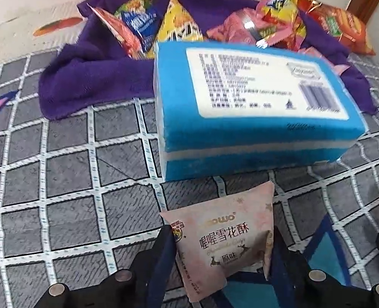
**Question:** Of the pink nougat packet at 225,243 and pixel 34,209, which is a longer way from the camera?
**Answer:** pixel 34,209

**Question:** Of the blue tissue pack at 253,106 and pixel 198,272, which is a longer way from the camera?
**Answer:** the blue tissue pack at 253,106

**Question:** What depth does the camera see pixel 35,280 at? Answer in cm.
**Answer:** 10.9 cm

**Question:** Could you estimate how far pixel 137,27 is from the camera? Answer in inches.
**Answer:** 7.8 in

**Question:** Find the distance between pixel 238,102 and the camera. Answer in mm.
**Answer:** 130 mm

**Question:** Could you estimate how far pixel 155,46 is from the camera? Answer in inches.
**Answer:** 6.1 in

